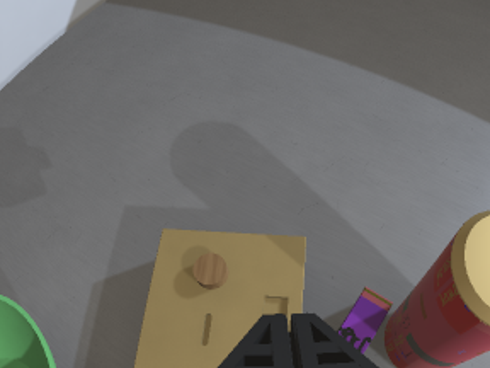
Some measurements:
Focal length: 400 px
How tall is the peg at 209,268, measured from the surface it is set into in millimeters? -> 8
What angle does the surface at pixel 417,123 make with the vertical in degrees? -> 90
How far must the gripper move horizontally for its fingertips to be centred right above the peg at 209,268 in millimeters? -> 81
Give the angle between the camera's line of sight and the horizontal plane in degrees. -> 55
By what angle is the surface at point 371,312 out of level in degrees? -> 0
